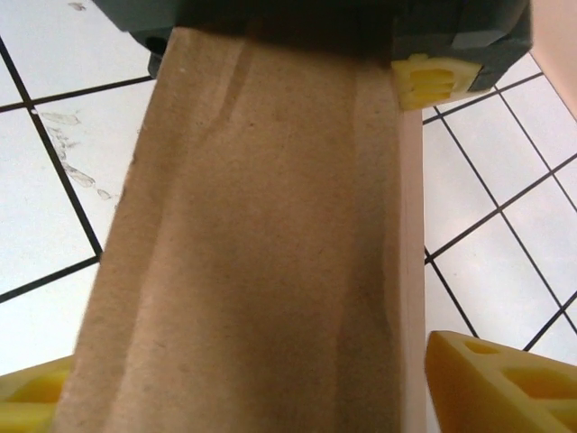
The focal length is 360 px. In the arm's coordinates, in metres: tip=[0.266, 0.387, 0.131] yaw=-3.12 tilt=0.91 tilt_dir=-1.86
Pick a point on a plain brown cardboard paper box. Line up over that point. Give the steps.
Plain brown cardboard paper box: at (255, 306)
Where the gripper would land: (296, 351)
Gap right in the picture ≈ -0.022 m
Gap up in the picture ≈ 0.005 m
Picture right, in the arm's axes = (cos(yaw), sin(yaw)) = (cos(-3.12), sin(-3.12)) = (-1.000, -0.022)
Picture up, in the arm's axes = (-sin(yaw), cos(yaw)) = (0.022, -1.000)
Move = gap right × picture right + gap up × picture up = -0.022 × (-1.000, -0.022) + 0.005 × (0.022, -1.000) = (0.022, -0.005) m
Goal = tip + move = (0.266, 0.387) + (0.022, -0.005) = (0.288, 0.382) m
Distance to move = √(0.022² + (-0.005)²) = 0.023 m
Already lined up (within 0.02 m)? 0.023 ≥ 0.02, so no
